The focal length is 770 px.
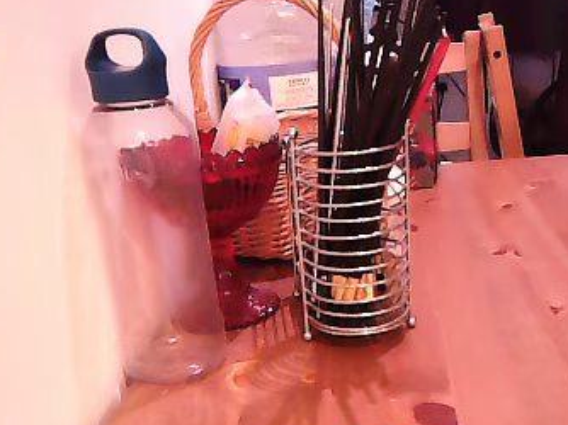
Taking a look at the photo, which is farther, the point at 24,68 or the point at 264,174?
the point at 264,174

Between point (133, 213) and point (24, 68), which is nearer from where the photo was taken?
point (24, 68)

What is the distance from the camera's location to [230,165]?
2.027 ft

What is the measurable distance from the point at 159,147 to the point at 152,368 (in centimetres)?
16.9

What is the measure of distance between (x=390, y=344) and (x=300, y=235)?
0.113 meters

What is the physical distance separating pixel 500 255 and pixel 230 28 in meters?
0.401

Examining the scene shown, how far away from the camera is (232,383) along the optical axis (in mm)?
581

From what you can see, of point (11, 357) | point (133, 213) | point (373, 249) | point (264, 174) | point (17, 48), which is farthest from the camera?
point (264, 174)

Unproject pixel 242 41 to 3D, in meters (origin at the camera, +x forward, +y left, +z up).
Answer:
(0.906, 0.046, 0.194)

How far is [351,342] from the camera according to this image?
0.617 meters

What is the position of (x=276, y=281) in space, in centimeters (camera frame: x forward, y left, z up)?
(77.5, 0.8, -7.0)

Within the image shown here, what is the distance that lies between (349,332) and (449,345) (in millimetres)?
79

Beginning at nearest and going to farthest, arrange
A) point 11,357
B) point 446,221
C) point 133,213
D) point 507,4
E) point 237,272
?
point 11,357 → point 133,213 → point 237,272 → point 446,221 → point 507,4

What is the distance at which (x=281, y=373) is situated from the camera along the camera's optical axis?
0.583m

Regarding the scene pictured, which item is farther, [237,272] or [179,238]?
[237,272]

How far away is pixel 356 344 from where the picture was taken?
61.1 centimetres

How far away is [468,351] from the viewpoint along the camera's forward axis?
56.7 centimetres

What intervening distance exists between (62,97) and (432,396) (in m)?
0.317

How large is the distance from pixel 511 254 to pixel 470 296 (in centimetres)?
11.6

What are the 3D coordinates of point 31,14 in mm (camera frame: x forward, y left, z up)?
(495, 152, 119)

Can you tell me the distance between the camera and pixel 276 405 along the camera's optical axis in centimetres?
53.5

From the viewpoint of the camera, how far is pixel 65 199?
51.9 cm

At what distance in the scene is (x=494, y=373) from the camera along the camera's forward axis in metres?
0.527
